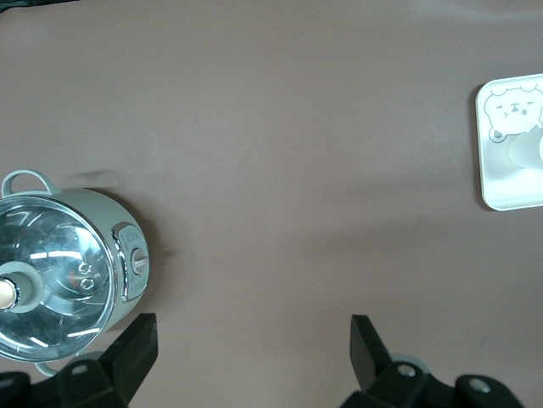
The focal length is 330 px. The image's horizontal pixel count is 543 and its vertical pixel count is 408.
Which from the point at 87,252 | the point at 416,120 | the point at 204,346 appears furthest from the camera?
the point at 204,346

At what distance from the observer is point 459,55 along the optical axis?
55.2 cm

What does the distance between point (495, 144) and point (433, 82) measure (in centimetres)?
15.1

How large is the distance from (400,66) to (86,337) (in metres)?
0.66

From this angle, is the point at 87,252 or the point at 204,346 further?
the point at 204,346

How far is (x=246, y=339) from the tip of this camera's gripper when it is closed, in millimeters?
478

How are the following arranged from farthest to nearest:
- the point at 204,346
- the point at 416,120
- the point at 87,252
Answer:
the point at 204,346 > the point at 416,120 > the point at 87,252

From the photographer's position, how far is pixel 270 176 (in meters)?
0.58

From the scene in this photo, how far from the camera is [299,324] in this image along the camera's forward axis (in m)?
0.60

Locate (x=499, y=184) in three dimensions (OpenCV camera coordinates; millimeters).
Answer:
(392, -41, 567)

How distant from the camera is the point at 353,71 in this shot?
558mm

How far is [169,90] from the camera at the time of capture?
1.856 feet

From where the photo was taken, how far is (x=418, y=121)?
564 millimetres

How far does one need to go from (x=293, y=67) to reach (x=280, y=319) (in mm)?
444

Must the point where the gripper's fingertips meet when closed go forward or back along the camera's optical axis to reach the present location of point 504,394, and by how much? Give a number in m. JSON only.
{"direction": "back", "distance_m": 0.069}

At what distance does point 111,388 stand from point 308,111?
527mm

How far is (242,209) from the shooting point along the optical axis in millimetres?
583

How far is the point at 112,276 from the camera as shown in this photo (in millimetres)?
466

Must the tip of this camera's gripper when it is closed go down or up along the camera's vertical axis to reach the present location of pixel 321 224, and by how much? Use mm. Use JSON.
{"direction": "up", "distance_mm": 32}

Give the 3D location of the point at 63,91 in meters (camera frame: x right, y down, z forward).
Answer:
(-0.368, -0.203, 0.569)

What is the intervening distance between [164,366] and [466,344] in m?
0.56

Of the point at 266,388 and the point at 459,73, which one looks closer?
the point at 459,73

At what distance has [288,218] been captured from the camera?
58.3 cm

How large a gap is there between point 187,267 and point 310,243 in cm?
22.4

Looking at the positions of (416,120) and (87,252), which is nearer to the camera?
(87,252)

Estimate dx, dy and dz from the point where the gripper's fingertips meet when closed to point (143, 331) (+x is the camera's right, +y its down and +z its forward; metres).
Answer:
(-0.044, -0.010, -0.027)

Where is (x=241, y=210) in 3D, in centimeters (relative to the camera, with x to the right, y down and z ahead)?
(-5.8, 0.5, 58.3)
